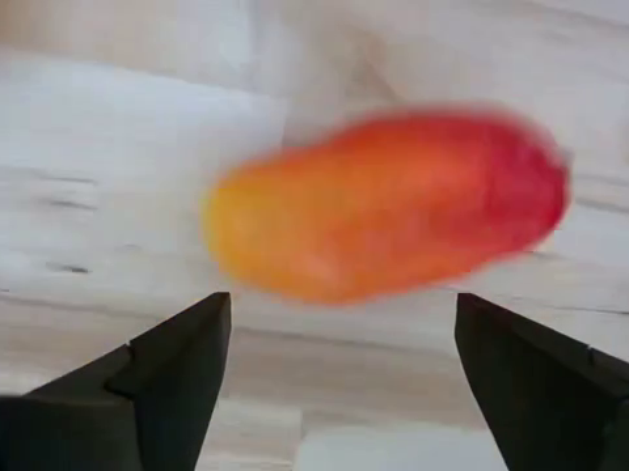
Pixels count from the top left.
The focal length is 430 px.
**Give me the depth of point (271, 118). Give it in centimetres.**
Maybe 16.8 centimetres.

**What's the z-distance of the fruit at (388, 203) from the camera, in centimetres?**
About 15.8 centimetres.

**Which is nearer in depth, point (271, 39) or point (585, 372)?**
That would be point (585, 372).

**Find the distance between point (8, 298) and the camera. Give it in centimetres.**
Looks like 17.1 centimetres.

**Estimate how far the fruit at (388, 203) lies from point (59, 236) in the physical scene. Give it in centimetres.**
Best guess: 13.1 centimetres.

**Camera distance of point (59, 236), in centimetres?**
16.8 centimetres or so.

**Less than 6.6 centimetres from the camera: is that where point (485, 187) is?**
nope

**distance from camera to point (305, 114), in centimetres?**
The camera is 17.0 centimetres from point (305, 114).

